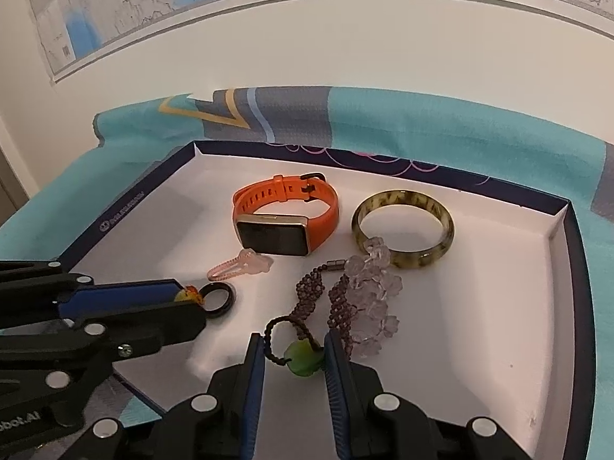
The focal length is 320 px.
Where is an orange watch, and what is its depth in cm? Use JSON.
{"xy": [271, 234], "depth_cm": 18.0}
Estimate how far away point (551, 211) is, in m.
0.150
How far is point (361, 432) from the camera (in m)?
0.071
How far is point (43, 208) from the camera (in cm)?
32.5
